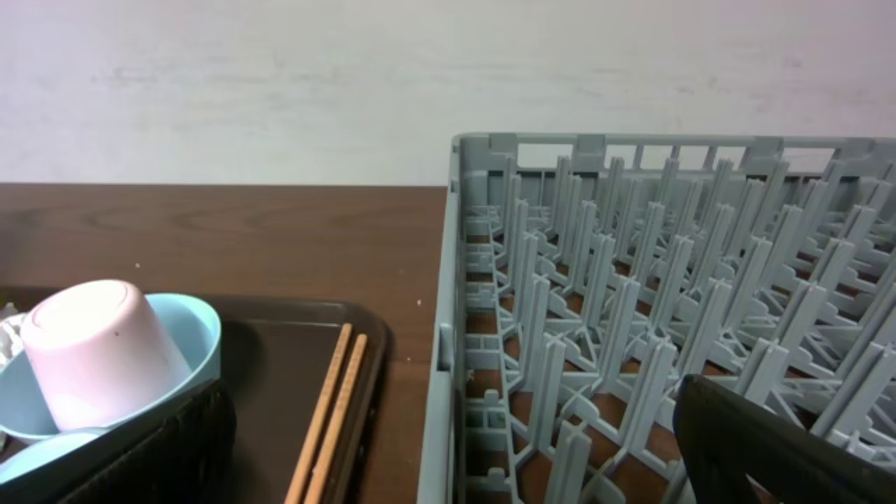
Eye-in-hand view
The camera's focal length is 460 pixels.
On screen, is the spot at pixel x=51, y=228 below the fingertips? no
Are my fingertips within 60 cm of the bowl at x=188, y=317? yes
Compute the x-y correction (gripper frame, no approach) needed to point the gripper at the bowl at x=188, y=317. left: 18.0 cm / down: 10.2 cm
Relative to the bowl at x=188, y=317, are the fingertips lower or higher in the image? lower
